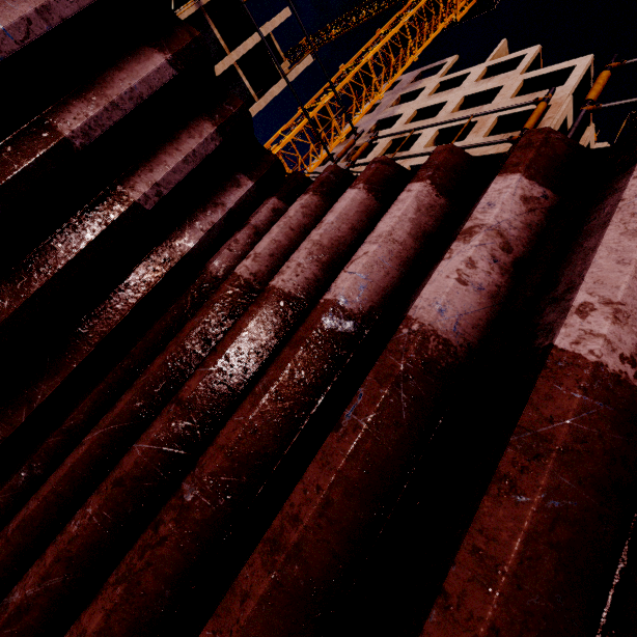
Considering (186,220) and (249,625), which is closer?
(249,625)

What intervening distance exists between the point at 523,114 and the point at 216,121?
23363 mm

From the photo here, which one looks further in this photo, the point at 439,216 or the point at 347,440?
the point at 439,216

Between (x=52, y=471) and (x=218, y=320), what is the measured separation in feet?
4.77

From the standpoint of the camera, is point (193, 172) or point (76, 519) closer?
point (76, 519)

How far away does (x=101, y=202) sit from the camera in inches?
93.3

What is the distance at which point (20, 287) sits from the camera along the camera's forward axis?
215 cm

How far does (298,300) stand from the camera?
1.95 metres

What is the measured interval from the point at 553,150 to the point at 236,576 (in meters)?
2.16

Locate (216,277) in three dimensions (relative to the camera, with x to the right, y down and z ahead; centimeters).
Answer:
(-82, -33, 268)

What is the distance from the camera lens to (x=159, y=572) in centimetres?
123

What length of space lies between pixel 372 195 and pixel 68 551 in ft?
8.18

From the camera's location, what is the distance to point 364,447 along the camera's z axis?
109 centimetres

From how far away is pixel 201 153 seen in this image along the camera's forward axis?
263 centimetres

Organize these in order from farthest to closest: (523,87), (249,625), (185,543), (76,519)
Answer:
(523,87), (76,519), (185,543), (249,625)

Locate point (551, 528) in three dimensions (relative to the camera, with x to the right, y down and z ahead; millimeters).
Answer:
(533, 481, 750)

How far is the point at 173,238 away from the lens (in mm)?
2733

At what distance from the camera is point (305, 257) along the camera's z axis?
2.04 metres

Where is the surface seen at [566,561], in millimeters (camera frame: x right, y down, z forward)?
(555, 543, 731)

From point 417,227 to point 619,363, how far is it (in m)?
1.11

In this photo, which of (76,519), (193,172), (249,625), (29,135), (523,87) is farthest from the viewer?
(523,87)

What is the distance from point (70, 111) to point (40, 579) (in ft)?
8.45

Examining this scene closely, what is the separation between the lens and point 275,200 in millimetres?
2942
